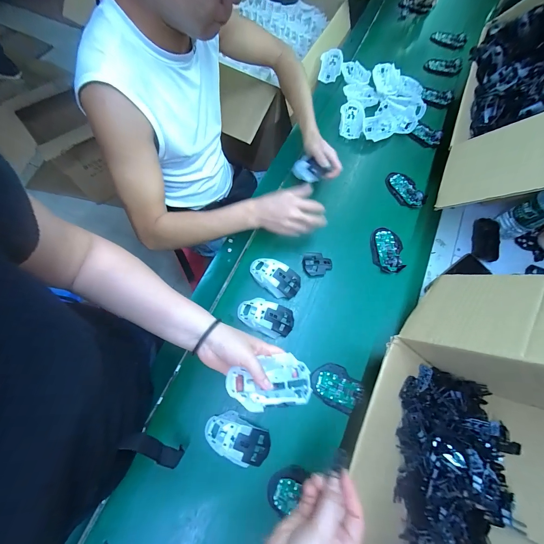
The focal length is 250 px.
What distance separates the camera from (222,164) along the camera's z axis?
739 mm

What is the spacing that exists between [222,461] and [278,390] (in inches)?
9.06

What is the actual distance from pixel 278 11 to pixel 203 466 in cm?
131.3

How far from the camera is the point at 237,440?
431 mm

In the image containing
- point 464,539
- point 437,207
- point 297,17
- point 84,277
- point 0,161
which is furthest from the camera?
point 297,17

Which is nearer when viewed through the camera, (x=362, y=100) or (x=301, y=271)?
(x=301, y=271)

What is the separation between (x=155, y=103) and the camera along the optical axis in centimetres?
46.9

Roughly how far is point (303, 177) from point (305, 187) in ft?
0.31

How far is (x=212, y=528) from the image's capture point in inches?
16.45

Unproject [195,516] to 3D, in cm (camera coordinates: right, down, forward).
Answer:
(-12.9, 41.2, 43.0)

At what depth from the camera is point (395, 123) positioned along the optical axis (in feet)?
2.36

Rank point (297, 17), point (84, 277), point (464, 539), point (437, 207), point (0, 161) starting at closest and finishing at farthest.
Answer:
point (0, 161)
point (84, 277)
point (464, 539)
point (437, 207)
point (297, 17)

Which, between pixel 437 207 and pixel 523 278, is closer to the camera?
pixel 523 278

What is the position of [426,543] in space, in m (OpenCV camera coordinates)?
(0.231, 0.405, 0.380)

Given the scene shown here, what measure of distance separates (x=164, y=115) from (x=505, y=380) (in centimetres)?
78.5

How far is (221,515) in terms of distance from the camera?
0.43m

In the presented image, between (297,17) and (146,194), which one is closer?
(146,194)

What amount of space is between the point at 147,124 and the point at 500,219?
829 mm

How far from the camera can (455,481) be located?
384 millimetres

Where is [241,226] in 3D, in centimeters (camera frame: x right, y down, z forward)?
(-6.2, -9.2, 51.5)

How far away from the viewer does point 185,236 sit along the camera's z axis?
1.736 ft

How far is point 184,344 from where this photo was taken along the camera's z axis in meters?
0.34

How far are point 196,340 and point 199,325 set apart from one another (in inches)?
0.79
